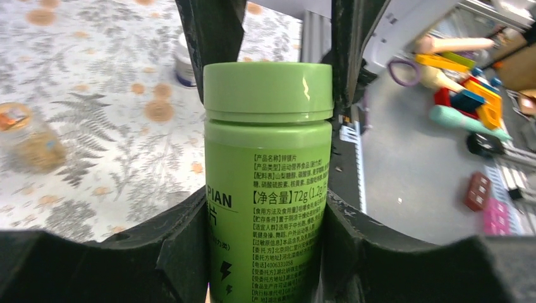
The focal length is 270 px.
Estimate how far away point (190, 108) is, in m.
0.466
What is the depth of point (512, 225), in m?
0.564
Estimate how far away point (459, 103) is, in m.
0.639
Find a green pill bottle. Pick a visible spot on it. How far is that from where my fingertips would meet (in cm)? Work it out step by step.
Where the fingertips would meet: at (265, 188), depth ≈ 14.9 cm
Green pill bottle: at (268, 99), depth ≈ 8.1 cm
Ahead = object depth − fingertip depth = 8.1 − 14.9 = -6.8 cm
Right of the fingertips ≈ 0.2 cm
Down from the fingertips ≈ -3.5 cm
Straight-line distance = √(ahead² + right² + down²) = √((-6.8)² + 0.2² + (-3.5)²) = 7.7 cm
